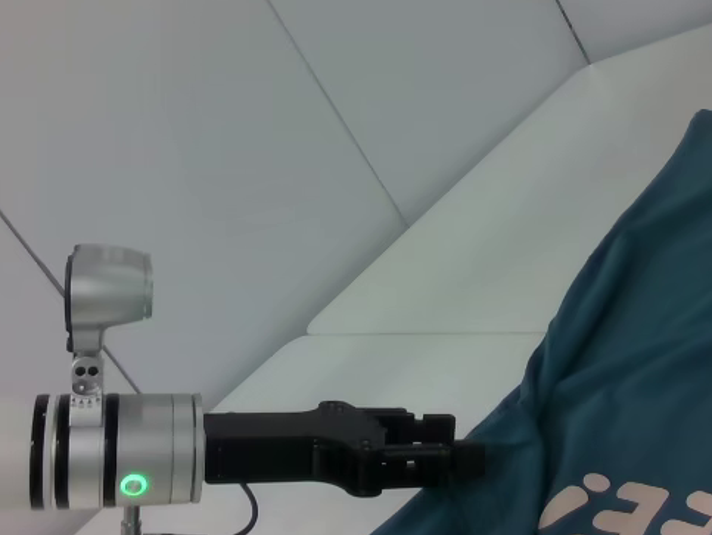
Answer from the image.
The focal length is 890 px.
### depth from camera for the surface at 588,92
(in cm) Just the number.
114.5

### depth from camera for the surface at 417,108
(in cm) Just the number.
112.0

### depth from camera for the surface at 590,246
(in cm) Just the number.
76.0

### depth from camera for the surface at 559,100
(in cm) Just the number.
118.8

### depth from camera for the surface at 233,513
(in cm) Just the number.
72.2

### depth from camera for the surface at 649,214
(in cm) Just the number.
73.3

